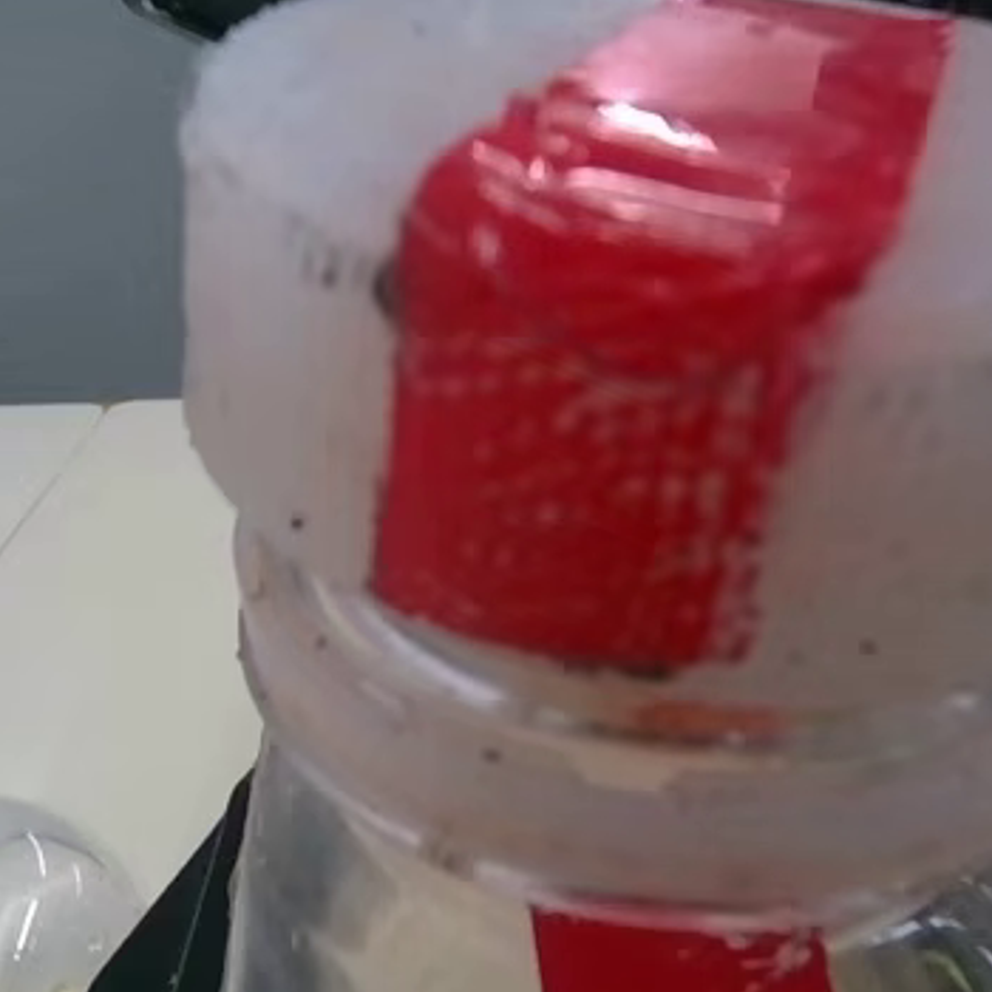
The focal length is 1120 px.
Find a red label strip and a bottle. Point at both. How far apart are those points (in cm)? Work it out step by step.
Red label strip: pixel (633, 256), depth ≈ 11.1 cm
Bottle: pixel (721, 384), depth ≈ 11.1 cm
Offset in the image plane ≈ 1.5 cm
Depth offset = 11.1 − 11.1 = 0.0 cm
Total distance = √(offset in the image plane² + depth offset²) = √(1.5² + 0.0²) = 1.5 cm
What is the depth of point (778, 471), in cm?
11.4
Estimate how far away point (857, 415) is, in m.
0.12
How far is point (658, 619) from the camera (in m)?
0.11
